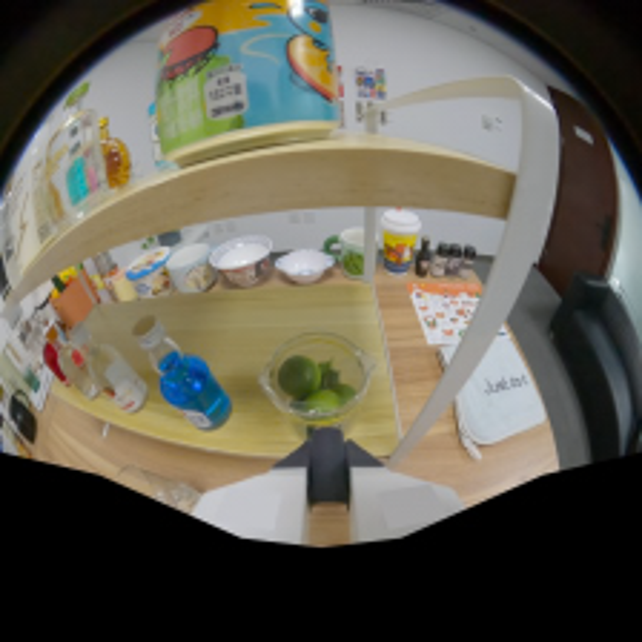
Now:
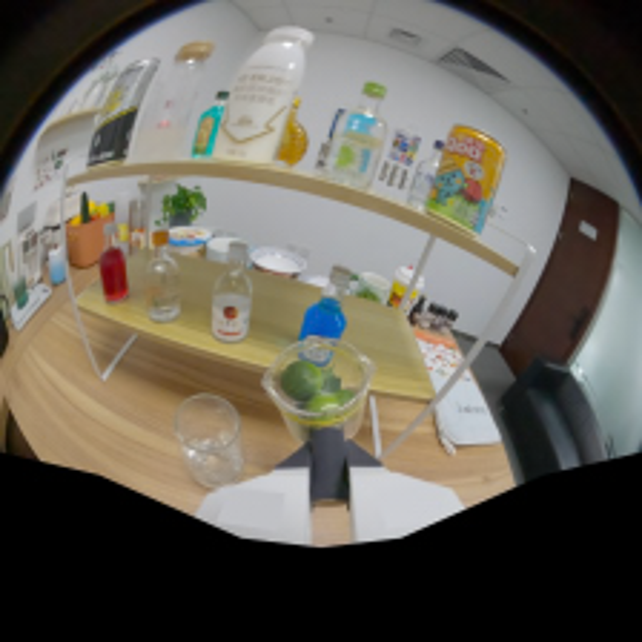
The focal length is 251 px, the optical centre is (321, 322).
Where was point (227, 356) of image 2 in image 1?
[131, 429]
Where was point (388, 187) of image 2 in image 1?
[368, 127]
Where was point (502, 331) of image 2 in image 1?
[536, 247]
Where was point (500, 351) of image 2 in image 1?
[539, 269]
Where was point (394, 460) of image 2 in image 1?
hidden
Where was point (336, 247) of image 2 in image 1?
hidden
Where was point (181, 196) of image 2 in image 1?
hidden
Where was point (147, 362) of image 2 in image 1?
hidden
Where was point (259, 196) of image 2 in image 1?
hidden
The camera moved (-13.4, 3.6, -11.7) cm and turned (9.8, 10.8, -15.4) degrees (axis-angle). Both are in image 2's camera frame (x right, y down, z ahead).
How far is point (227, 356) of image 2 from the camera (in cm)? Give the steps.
Same point in image 1: (131, 429)
Lens distortion: too large to triangulate
Depth by eye: about 22.8 cm
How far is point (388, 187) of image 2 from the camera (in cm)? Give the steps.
Same point in image 1: (368, 127)
Lens distortion: too large to triangulate
Depth by eye: about 168.9 cm
